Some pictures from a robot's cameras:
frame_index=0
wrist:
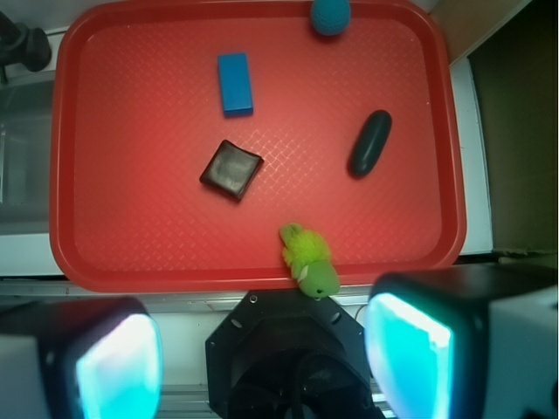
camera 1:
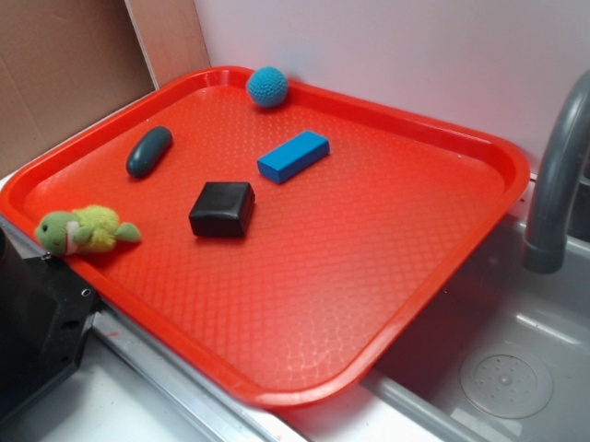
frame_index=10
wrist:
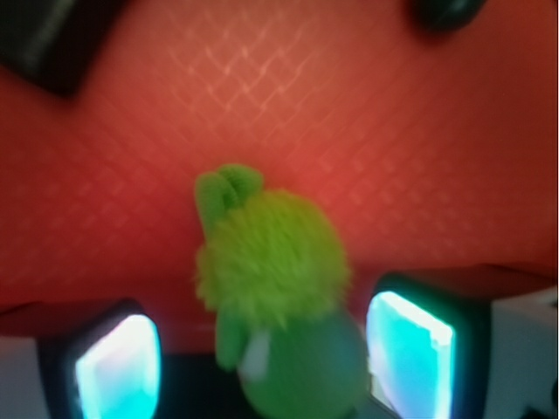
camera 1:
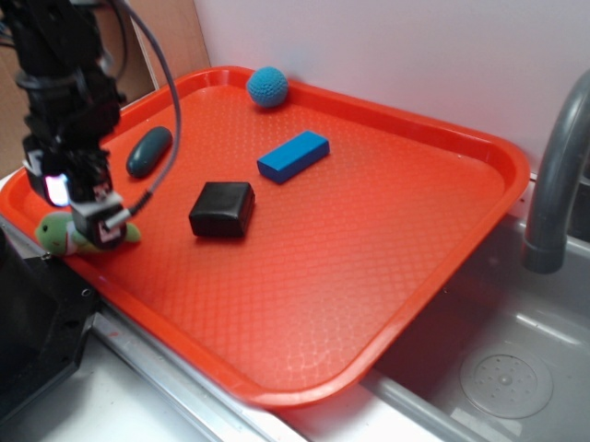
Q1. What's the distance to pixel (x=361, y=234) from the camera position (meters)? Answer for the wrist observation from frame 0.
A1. That's 0.290m.

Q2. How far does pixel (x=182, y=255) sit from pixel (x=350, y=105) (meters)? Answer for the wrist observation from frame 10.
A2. Roughly 0.072m in a straight line.

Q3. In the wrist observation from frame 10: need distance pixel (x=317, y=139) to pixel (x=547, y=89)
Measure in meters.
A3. Somewhere around 0.093m.

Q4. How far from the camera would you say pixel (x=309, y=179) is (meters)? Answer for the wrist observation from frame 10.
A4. Depth: 0.094m.

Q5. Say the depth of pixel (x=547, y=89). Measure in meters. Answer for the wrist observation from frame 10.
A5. 0.094m from the camera.

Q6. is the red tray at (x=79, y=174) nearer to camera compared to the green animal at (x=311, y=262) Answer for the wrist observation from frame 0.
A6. No.

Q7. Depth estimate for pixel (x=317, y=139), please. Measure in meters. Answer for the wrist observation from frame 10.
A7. Depth: 0.092m.

